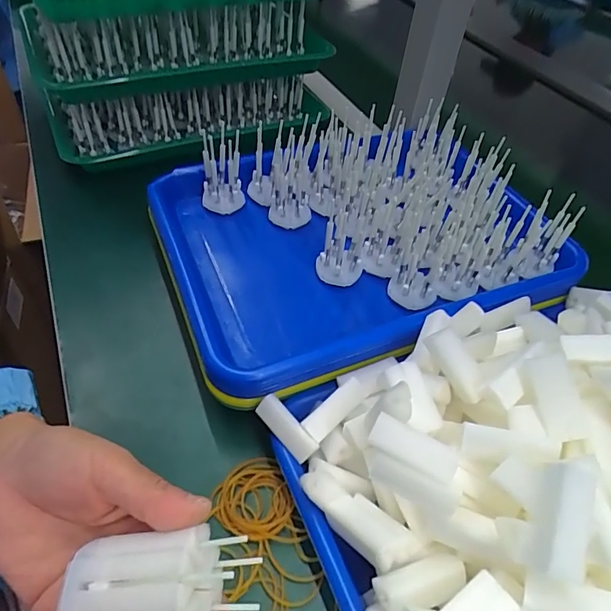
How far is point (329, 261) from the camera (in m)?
0.363
